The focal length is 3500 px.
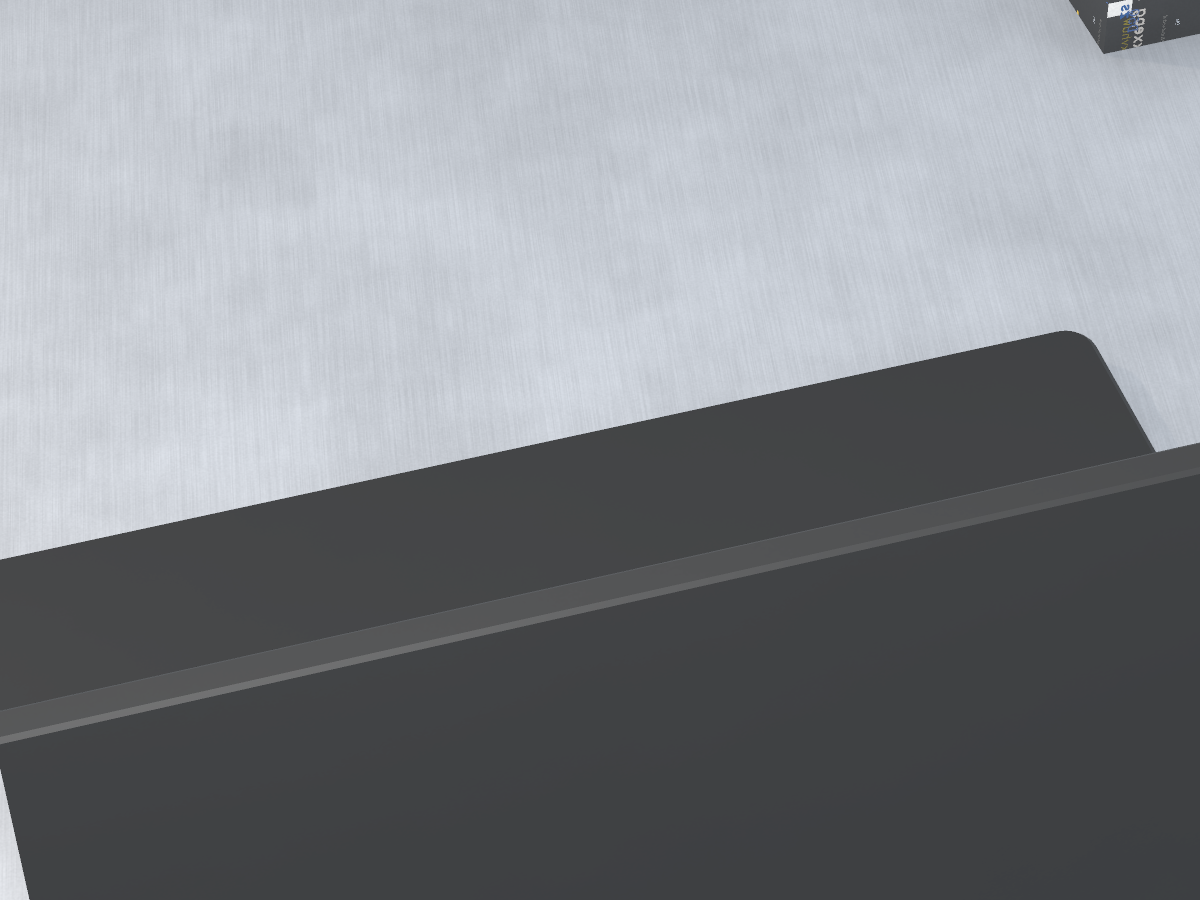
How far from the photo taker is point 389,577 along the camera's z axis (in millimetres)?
997

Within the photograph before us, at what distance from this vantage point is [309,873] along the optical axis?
2.456 ft

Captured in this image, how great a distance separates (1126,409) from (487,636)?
383mm

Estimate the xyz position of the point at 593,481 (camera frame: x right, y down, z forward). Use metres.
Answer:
(-0.002, 0.009, 1.022)

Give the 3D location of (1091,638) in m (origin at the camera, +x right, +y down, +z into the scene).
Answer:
(0.107, 0.041, 0.765)

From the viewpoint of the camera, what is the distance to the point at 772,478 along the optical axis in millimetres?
1021

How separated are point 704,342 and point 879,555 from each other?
36.6 cm

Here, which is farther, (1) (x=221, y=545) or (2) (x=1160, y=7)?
(2) (x=1160, y=7)

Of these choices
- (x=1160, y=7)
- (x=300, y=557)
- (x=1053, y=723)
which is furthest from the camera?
(x=1160, y=7)

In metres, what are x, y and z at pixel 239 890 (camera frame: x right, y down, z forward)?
(-0.077, 0.094, 0.746)

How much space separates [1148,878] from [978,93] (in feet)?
1.25

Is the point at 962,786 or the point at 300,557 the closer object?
the point at 962,786

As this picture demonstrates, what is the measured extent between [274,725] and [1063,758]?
7.72 inches

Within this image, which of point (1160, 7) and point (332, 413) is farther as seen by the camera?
point (1160, 7)

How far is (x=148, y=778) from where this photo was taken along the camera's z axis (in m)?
0.71

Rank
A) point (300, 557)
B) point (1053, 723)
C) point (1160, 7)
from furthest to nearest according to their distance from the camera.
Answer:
point (1160, 7)
point (300, 557)
point (1053, 723)

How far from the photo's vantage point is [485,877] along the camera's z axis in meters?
0.77

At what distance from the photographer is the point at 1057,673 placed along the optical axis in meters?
0.77

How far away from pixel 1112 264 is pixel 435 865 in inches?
16.58

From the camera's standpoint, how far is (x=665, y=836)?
2.549 ft

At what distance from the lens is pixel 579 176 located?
3.729 ft

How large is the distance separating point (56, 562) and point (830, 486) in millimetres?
224

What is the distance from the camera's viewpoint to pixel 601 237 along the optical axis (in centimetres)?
111.5
